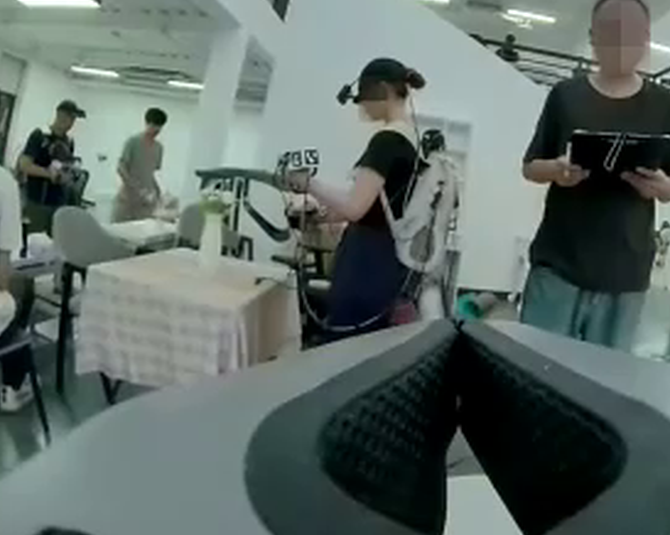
Am I right that the spot at (x=261, y=249) is closer to the camera than the spot at (x=357, y=212), or not? Write 1 for yes and 0 for no. 0
The spot at (x=393, y=283) — depth (centimetres)? Leave out the unit. 133
For this image, determine the depth of the spot at (x=482, y=62). [centimetres] Leave out the unit. 360
Give me the depth of the spot at (x=504, y=74). [centimetres] Leave out the unit. 360
Which one is less deep in the scene, the spot at (x=379, y=158) or the spot at (x=222, y=357)? spot at (x=379, y=158)
Can you measure the spot at (x=222, y=357) to the spot at (x=482, y=62) (centimetres)? Leave out the unit. 401
Roughly how far is the spot at (x=379, y=158) from the spot at (x=357, y=212) in the actual scene (centimetres)? Leave out the unit. 19
